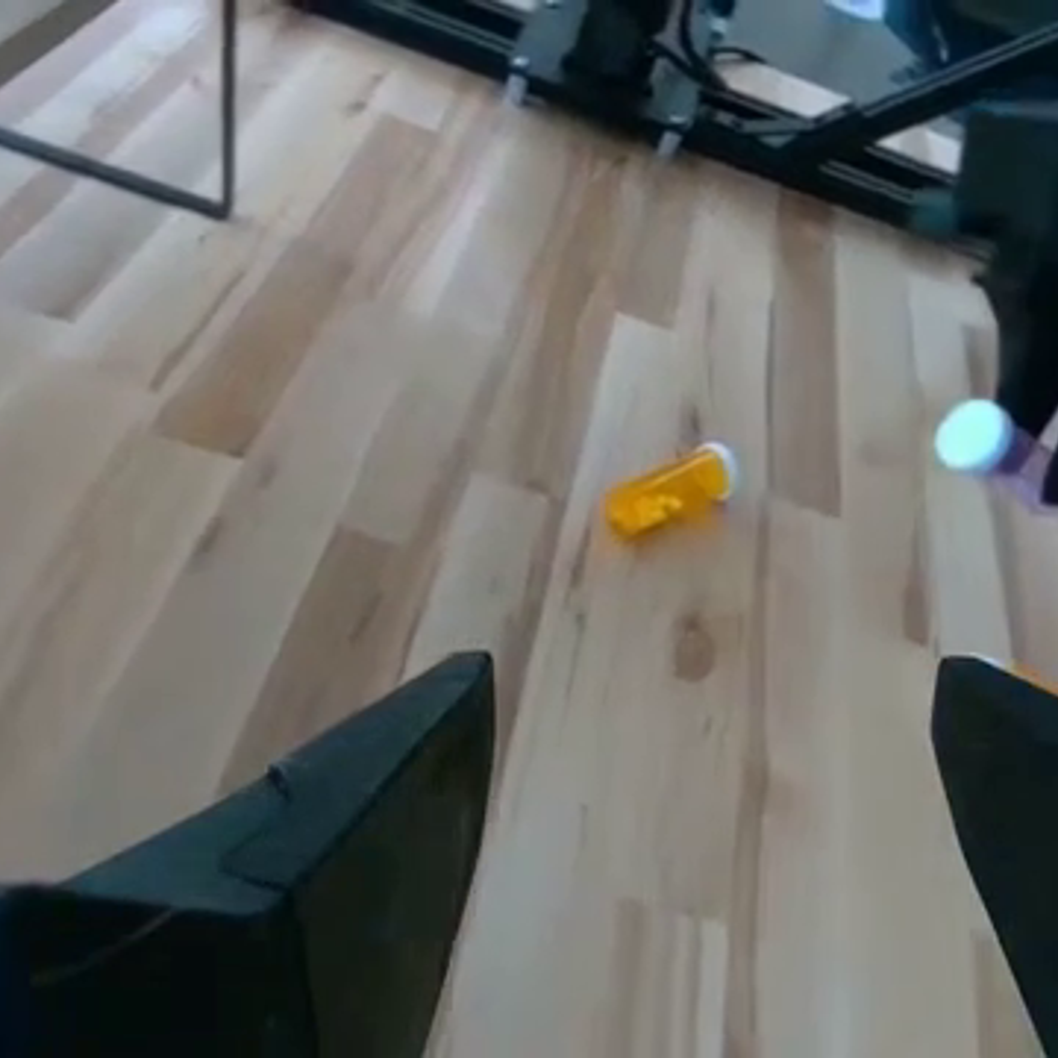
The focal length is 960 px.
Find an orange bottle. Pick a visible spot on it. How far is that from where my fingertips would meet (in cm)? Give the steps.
Where the fingertips would meet: pixel (735, 703), depth: about 11.0 cm
Orange bottle: pixel (683, 486), depth: about 43.4 cm
Ahead = object depth - fingertip depth = 43.4 - 11.0 = 32.4 cm
Right of the fingertips: about 0.6 cm
Down from the fingertips: about -4.2 cm
Total distance = sqrt(ahead^2 + right^2 + down^2) = sqrt(32.4^2 + 0.6^2 + (-4.2)^2) = 32.7 cm
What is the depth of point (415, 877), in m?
0.08
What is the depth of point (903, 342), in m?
0.59
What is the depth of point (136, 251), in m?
0.44
